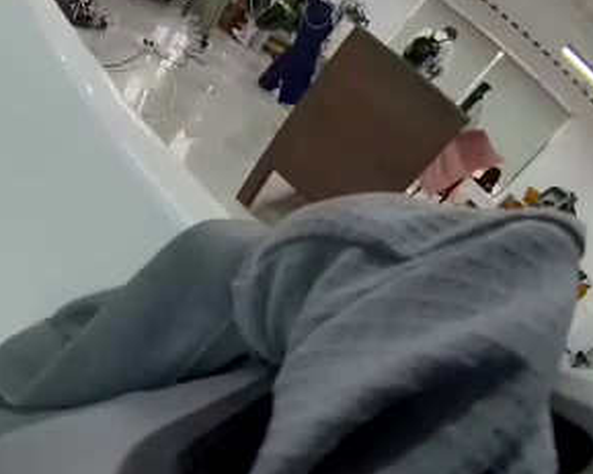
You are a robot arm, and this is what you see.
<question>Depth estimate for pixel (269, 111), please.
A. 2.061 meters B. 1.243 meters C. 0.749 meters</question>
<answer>A.</answer>
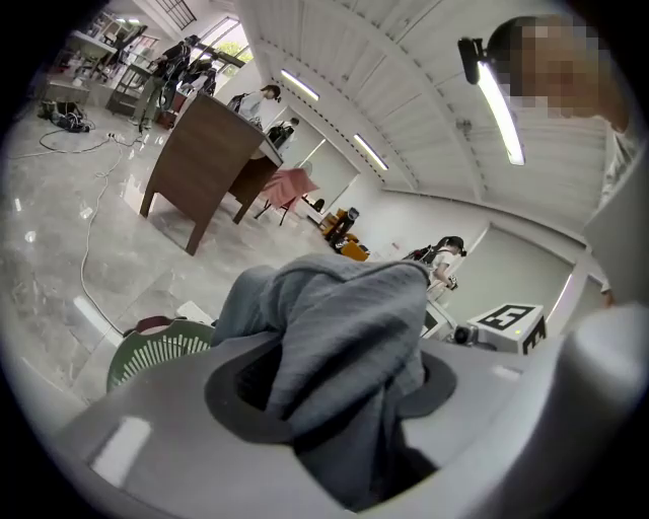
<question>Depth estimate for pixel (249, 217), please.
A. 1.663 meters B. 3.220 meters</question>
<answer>A.</answer>
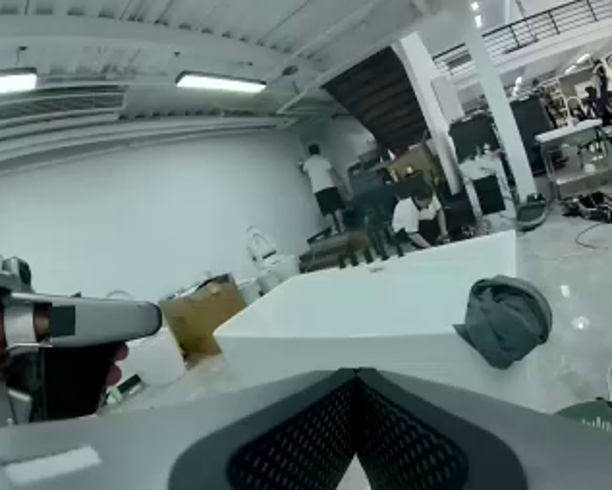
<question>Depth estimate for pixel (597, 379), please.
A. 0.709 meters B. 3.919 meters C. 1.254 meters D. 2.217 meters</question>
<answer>A.</answer>
